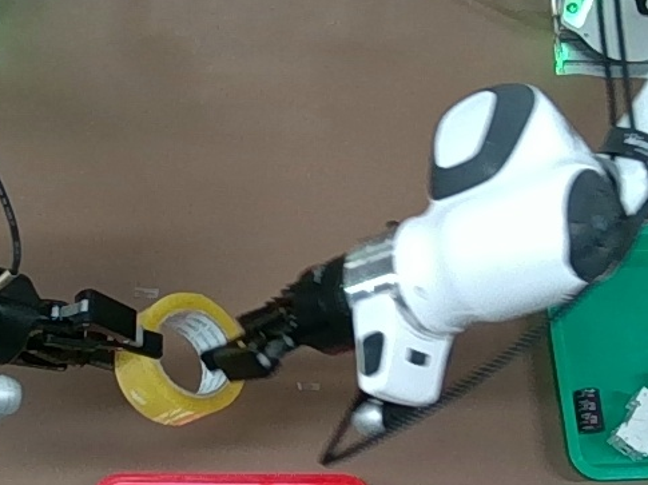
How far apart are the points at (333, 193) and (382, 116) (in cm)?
14.4
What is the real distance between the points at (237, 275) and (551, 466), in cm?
46.5
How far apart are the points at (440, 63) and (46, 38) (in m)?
0.58
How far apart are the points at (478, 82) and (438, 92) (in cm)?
6.3
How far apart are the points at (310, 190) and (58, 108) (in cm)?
38.0
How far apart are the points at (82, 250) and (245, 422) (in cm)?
32.5
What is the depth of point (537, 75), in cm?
125.5
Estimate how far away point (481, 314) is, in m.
0.58
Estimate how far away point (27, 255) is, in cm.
116.6
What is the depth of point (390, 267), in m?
0.60
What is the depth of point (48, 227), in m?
1.18
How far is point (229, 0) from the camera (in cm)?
128.8
